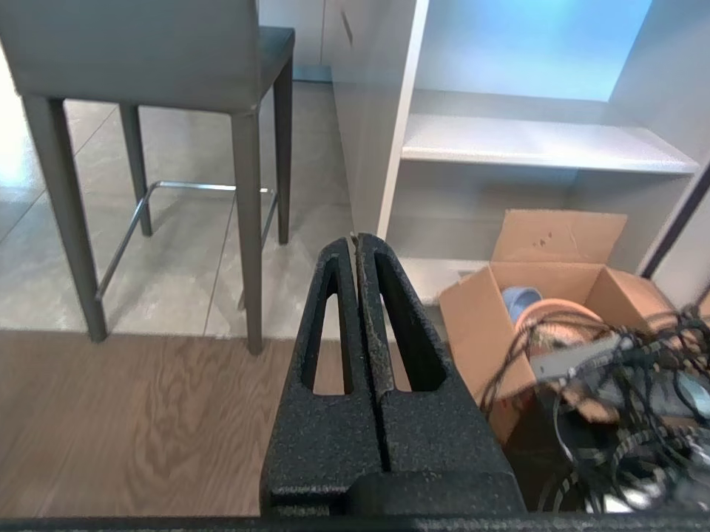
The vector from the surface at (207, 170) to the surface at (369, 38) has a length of 0.8 metres.
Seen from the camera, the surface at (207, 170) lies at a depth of 1.8 metres.
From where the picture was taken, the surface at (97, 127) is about 1.9 metres away.
